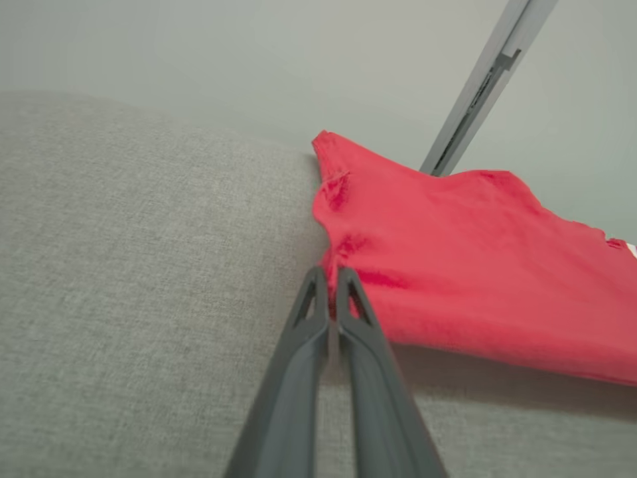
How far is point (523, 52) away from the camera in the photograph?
0.545 metres

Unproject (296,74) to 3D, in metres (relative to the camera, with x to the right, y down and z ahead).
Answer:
(-0.037, -0.301, 0.602)

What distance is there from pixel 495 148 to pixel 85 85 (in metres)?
0.817

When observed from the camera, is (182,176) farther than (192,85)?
No

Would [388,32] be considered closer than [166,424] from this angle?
No

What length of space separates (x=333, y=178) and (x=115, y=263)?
14.9cm

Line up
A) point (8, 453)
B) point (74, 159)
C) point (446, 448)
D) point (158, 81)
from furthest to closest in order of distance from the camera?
point (158, 81)
point (74, 159)
point (446, 448)
point (8, 453)

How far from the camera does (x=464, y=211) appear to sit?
10.21 inches

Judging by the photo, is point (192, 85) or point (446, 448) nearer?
point (446, 448)

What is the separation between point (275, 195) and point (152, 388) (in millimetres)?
160

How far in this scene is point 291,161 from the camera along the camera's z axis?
0.312 m

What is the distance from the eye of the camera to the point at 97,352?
134 mm

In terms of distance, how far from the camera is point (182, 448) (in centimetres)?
11.6

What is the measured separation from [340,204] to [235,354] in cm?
12.7

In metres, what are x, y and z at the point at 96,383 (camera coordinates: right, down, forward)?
(-0.086, 0.056, 0.125)

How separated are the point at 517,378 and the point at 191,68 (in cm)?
67.8

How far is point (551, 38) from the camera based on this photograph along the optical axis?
0.526 m

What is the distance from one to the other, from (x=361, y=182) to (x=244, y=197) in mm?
87

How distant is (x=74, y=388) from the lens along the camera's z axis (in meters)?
0.123

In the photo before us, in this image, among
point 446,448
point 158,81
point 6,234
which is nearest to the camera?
point 446,448

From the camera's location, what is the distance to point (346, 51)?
1.880ft

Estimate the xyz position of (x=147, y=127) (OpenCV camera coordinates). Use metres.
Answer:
(-0.151, -0.100, 0.299)

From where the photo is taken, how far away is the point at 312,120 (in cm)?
65.2
